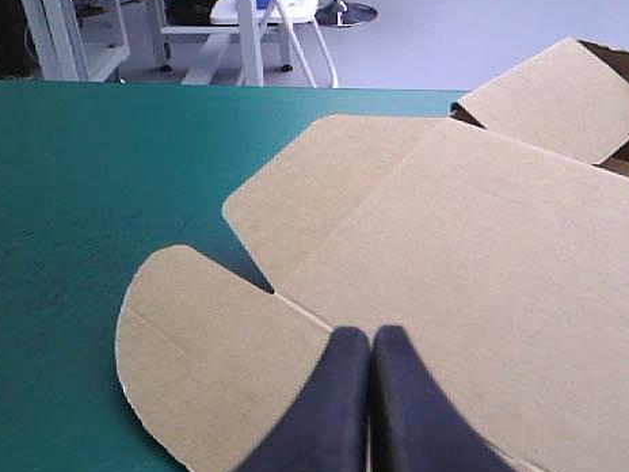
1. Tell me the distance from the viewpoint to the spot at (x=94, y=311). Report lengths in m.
0.466 metres
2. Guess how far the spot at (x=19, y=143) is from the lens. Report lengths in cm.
68.3 centimetres
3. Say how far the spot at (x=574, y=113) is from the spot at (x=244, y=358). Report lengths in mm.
304 millimetres
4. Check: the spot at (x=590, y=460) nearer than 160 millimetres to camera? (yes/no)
No
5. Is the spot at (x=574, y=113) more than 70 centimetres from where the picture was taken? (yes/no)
No
